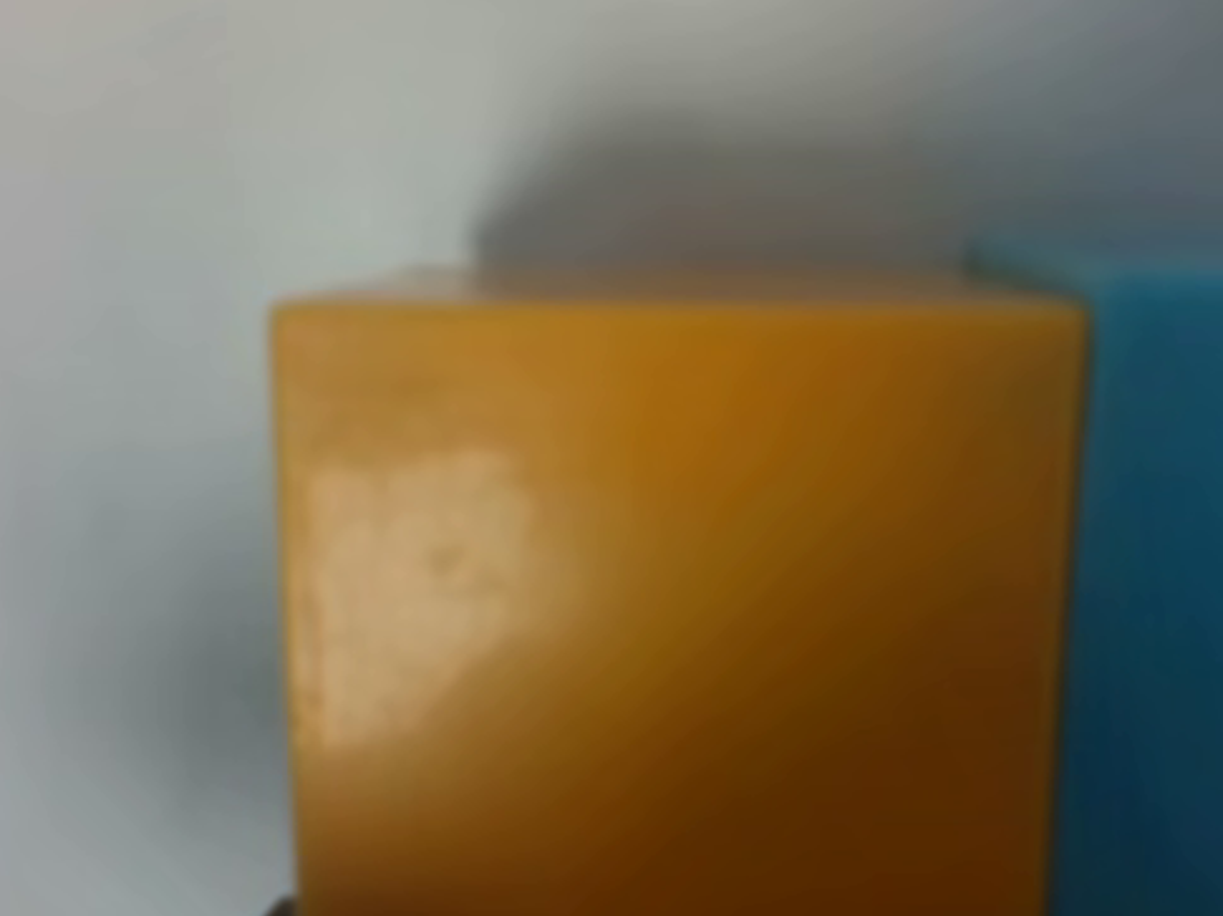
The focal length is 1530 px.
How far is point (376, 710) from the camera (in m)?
0.08
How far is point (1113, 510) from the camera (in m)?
0.08
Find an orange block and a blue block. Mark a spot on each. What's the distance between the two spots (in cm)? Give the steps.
Orange block: at (677, 591), depth ≈ 7.9 cm
Blue block: at (1201, 914), depth ≈ 8.4 cm
Gap in the image plane ≈ 3.3 cm
Depth gap = 8.4 - 7.9 = 0.5 cm
Straight-line distance = sqrt(gap in the image plane^2 + depth gap^2) = sqrt(3.3^2 + 0.5^2) = 3.3 cm
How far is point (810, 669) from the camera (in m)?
0.08
